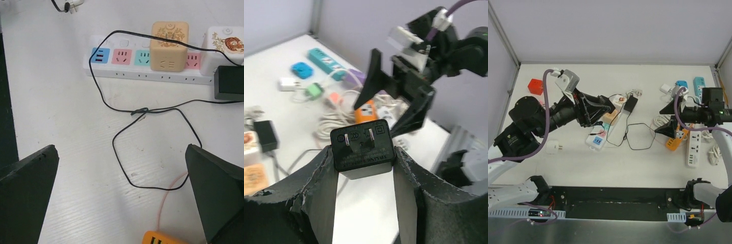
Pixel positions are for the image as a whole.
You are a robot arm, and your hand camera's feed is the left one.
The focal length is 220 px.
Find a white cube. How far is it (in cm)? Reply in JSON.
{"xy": [226, 39], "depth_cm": 31.9}
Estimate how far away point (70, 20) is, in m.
0.492
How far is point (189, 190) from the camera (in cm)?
33.8
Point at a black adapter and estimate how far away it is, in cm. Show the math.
Position in the image: (242, 83)
Edge pixels: (241, 101), (242, 66)
Apparent size = √((242 − 241)² + (101 − 66)²) = 35 px
Actual size ≈ 5.2 cm
Distance from the camera = focal length × actual size ÷ apparent size = 220 × 5.2 ÷ 35 = 32.7 cm
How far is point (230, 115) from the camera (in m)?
0.370
